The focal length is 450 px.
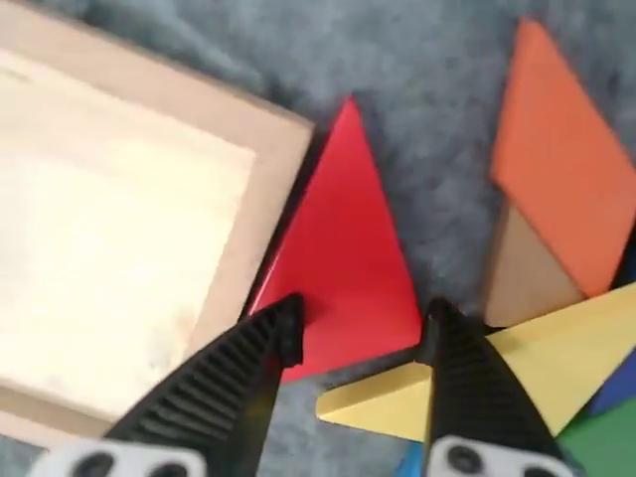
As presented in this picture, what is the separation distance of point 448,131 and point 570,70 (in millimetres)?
29

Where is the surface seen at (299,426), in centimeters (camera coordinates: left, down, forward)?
(0.4, 6.3, 14.6)

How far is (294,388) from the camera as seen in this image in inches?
5.51

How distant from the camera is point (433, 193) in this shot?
4.49 inches

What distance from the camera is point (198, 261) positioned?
0.122 m

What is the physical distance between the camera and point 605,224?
0.354 feet

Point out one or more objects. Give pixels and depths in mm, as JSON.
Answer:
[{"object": "red triangle", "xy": [342, 268], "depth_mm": 113}]

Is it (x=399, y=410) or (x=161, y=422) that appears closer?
(x=161, y=422)

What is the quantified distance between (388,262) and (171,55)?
0.230 ft

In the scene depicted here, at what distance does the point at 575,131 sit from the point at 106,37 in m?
0.103

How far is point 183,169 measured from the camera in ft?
0.369

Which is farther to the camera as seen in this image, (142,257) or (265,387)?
(142,257)

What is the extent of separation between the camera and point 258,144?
10.1 cm

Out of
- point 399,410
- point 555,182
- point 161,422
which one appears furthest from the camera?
point 399,410

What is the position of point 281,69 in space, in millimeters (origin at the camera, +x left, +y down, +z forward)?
(7, -37, 103)

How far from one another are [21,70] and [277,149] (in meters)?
0.060

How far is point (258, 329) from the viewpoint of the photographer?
0.354ft

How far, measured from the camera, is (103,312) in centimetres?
13.1
